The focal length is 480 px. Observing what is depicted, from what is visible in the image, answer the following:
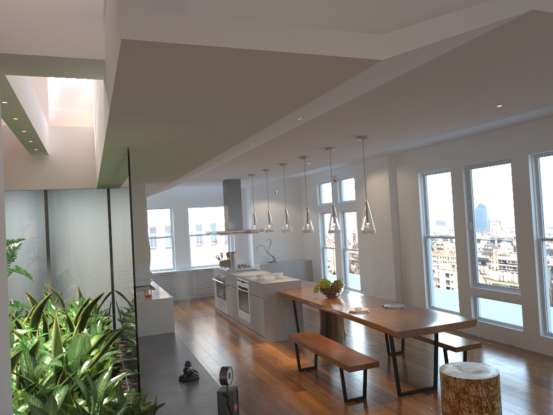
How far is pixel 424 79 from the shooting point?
9.65 feet

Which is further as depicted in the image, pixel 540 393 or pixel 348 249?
pixel 348 249

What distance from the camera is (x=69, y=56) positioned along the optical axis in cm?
238

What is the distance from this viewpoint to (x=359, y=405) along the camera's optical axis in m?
4.39

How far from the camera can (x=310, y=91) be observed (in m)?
2.07

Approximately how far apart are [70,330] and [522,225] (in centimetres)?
514

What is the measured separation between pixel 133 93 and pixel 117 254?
343cm

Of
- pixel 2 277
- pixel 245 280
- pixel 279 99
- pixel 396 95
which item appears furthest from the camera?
pixel 245 280

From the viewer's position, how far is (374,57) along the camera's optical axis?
66.5 inches

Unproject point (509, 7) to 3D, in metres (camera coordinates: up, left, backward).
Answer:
(0.80, -0.93, -1.93)

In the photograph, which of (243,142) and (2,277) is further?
(243,142)

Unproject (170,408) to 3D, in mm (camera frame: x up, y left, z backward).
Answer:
(-1491, 785, -3589)

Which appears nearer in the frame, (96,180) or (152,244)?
(96,180)

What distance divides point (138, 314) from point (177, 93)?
15.0ft

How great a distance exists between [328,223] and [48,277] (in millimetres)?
6169

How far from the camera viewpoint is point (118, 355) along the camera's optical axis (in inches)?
208

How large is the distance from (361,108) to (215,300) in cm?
661

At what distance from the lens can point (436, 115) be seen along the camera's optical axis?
4052 millimetres

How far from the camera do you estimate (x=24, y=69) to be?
2507 millimetres

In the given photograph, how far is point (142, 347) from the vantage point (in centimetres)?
548

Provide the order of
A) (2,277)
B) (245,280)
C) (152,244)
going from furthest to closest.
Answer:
(152,244), (245,280), (2,277)

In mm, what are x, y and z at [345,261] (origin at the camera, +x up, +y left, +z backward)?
(-1117, -1440, -10055)

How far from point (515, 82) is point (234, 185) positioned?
638 centimetres
